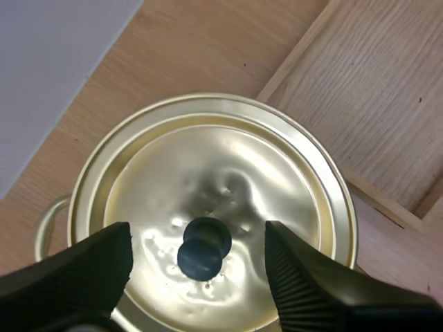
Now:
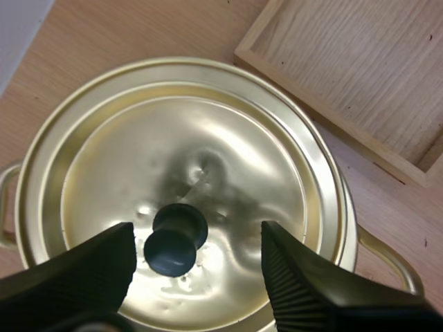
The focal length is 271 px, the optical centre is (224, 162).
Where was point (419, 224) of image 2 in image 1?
[420, 268]
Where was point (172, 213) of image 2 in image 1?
moved
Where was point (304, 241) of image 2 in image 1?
hidden
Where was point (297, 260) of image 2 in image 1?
on the gripper
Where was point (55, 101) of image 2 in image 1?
[91, 143]
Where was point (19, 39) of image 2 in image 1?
[67, 91]
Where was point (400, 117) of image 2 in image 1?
[396, 168]
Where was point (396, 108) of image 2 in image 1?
[393, 159]
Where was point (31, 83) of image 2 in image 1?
[73, 127]
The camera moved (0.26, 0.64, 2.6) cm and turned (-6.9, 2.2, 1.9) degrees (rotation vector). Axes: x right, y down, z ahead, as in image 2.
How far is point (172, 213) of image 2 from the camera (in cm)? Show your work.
Same point in image 1: it moved, so can't triangulate
Depth by eye ≈ 13.2 cm
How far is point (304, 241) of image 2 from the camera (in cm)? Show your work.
Same point in image 1: hidden, so can't triangulate
Depth by eye ≈ 14.5 cm
